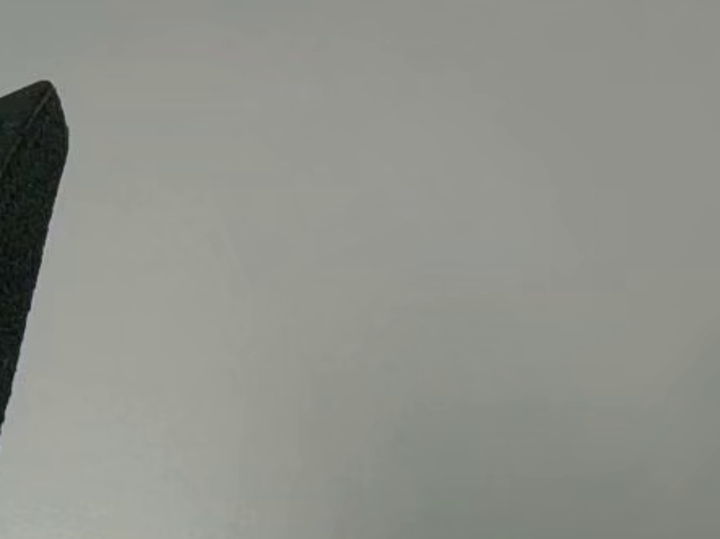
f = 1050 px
1. What is the range offset of the surface at x=316, y=70 behind the surface at x=524, y=231? Measure in cm. Roughly is fine. Spell it out.
five centimetres
2. Quick one: depth of the surface at x=119, y=161? Measure in cm. Roughly is fine. Spell it out.
thirty-two centimetres
3. From the surface at x=473, y=273, how far is the surface at x=119, y=161? Measure in cm. Roughly is fine. Spell it out.
eleven centimetres
4. Please report the distance between the lens and the surface at x=241, y=114. Measure in cm. Roughly is fine. Spell it out.
thirty-three centimetres
5. Distance, the surface at x=316, y=70 to the surface at x=241, y=114? Measure in cm. Roughly is fine. Spell it out.
three centimetres
6. In this picture, how far from the camera is the surface at x=389, y=205? Measure in cm. Roughly is fine. Spell it out.
thirty centimetres
